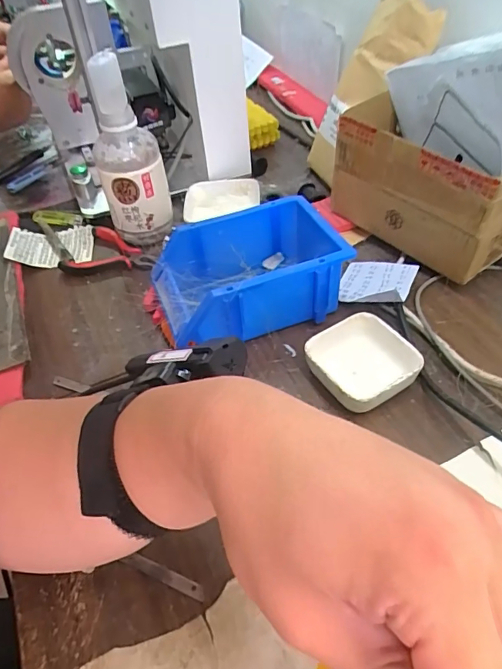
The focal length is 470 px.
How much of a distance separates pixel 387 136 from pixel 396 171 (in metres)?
0.036

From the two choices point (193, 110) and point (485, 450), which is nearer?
point (485, 450)

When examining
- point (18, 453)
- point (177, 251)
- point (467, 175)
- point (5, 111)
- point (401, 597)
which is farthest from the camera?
point (5, 111)

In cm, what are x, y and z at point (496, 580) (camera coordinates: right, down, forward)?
(7.1, 7.1, 13.5)

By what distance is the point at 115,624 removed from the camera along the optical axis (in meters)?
0.306

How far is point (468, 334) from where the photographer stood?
46.8 cm

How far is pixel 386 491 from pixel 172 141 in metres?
0.682

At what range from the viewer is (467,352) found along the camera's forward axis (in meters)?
0.453

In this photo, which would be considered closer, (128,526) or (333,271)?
(128,526)

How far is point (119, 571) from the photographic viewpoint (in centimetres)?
32.9

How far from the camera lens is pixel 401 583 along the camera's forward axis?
12.8 cm

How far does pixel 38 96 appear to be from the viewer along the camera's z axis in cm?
67.2

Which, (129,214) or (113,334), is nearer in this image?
(113,334)

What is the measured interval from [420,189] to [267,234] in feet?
0.536

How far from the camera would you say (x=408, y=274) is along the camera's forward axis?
503 millimetres

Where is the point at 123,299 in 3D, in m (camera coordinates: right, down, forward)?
(-0.146, -0.040, 0.534)

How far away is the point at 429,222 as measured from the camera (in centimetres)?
48.3

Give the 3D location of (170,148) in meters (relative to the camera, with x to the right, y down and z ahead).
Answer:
(-0.121, -0.280, 0.701)

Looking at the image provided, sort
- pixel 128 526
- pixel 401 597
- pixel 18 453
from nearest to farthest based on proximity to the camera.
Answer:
pixel 401 597 → pixel 128 526 → pixel 18 453

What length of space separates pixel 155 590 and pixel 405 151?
0.442 m

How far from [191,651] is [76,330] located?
325 millimetres

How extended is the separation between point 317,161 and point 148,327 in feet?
1.247

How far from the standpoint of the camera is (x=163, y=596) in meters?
0.317
